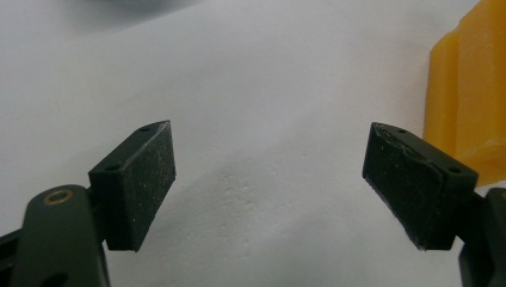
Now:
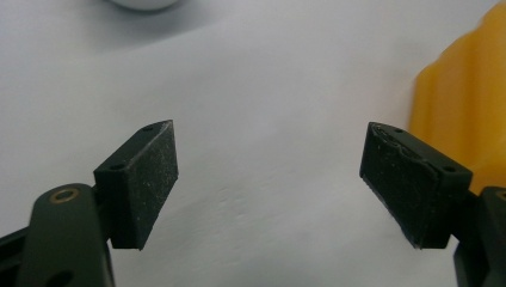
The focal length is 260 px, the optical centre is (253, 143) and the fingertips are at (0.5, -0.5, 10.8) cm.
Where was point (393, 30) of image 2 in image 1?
[403, 0]
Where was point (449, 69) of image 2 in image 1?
[473, 34]
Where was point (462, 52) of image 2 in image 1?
[487, 14]
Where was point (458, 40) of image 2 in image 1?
[480, 4]
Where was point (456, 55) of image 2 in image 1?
[482, 17]
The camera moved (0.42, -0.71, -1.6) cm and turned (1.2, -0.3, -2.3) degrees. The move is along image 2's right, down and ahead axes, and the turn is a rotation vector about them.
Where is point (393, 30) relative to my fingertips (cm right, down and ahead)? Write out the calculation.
In image 1: (403, 0)
Lens distortion: small
Without the rotation = (403, 0) rotated by (-1.2, 0.3, 2.3) degrees = (409, 13)
Disparity in y = 13 − 30 = -17 px
Pixels from centre = 13 − 143 = -130 px
Depth = (focal length × move down − pixels from centre × move ahead) / disparity = (260 × (-0.71) − (-130) × (-1.6)) / (-17) = (-184.6 − 208) / (-17) = -392.6 / (-17) = 23.1 cm
Right of the camera ≈ 12.6 cm
Down from the camera ≈ -10.2 cm
From the fingertips = (right, down, depth) − fingertips = (12.6, -10.2, 23.1) − (0.5, -0.5, 10.8) = (12.1, -9.7, 12.3) cm
Between the fingers? no
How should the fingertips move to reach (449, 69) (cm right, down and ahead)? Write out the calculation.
In image 1: (473, 34)
Lens distortion: small
Without the rotation = (473, 34) rotated by (-1.2, 0.3, 2.3) degrees = (478, 49)
Disparity in x = 478 − 449 = 29 px
Pixels from centre = 478 − 253 = 225 px
Depth = (focal length × move right − pixels from centre × move ahead) / disparity = (260 × 0.42 − 225 × (-1.6)) / 29 = (109.2 − (-360)) / 29 = 469.2 / 29 = 16.2 cm
Right of the camera ≈ 12.4 cm
Down from the camera ≈ -4.6 cm
From the fingertips = (right, down, depth) − fingertips = (12.4, -4.6, 16.2) − (0.5, -0.5, 10.8) = (11.9, -4.1, 5.4) cm
Between the fingers? no
